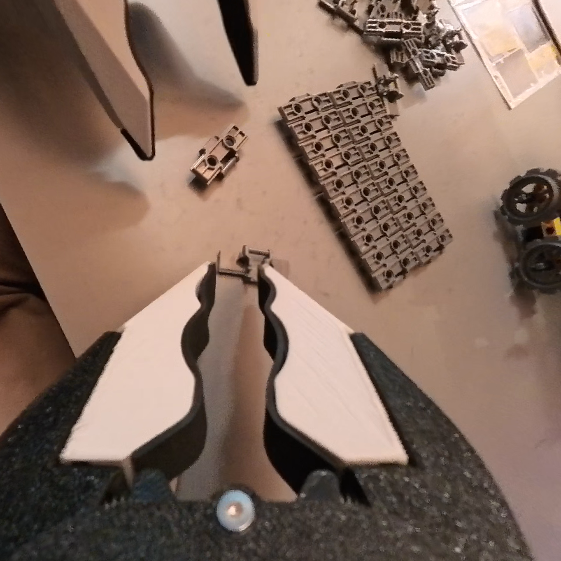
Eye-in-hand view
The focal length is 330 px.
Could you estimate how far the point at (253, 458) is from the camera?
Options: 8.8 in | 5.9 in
5.9 in

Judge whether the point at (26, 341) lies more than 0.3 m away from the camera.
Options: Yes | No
No

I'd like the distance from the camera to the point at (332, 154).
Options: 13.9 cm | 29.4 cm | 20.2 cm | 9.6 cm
20.2 cm

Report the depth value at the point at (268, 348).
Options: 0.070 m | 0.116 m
0.116 m

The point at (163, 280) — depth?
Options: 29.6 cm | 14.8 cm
14.8 cm

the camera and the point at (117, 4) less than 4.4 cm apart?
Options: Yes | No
No

